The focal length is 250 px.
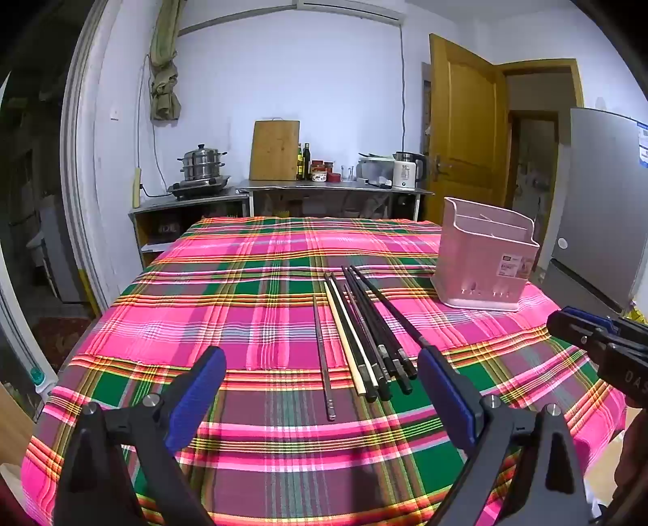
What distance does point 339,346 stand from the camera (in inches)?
9.84

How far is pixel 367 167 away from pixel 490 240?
58.66 inches

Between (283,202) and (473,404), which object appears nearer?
(473,404)

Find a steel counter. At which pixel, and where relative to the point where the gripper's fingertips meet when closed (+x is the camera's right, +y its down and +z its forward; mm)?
(324,187), offset (22, -525, 1164)

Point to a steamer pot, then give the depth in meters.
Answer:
(202, 161), 1.215 meters

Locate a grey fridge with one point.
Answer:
(599, 194)

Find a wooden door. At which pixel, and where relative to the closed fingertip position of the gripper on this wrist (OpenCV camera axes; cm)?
(465,121), offset (103.1, -114.9, 115.3)

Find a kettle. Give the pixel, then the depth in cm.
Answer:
(407, 172), 132.2 cm

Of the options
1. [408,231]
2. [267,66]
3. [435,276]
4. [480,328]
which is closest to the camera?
[480,328]

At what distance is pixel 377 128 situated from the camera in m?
1.58

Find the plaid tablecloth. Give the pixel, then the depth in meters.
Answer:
(242, 291), 0.336 meters

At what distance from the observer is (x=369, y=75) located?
136.5 centimetres

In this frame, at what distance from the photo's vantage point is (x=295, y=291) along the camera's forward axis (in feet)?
1.13

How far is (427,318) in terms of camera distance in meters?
0.29

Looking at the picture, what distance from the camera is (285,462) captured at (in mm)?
138

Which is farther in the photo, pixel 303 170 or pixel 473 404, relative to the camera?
pixel 303 170

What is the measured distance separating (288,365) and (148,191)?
164.5 cm

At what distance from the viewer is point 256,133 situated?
1454 mm

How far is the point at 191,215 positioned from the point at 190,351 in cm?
136.1

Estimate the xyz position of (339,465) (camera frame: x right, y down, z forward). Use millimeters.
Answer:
(14, 130, 138)

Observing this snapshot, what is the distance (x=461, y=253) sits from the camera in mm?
286

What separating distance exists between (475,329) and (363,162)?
1.55 metres

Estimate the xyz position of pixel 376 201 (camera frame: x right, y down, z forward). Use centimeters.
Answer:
(39.5, -53.3, 165.3)
